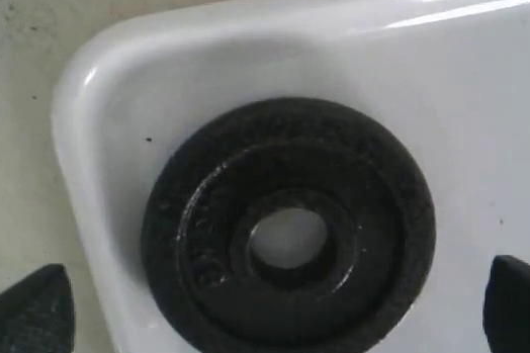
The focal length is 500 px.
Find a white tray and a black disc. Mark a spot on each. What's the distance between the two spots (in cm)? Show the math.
White tray: at (477, 56), depth ≈ 16.1 cm
Black disc: at (272, 156), depth ≈ 14.7 cm
Offset in the image plane ≈ 7.3 cm
Depth offset = 16.1 - 14.7 = 1.4 cm
Distance = √(offset in the image plane² + depth offset²) = √(7.3² + 1.4²) = 7.4 cm
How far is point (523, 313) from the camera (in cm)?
10.3
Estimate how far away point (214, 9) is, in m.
0.141
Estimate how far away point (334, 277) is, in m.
0.159
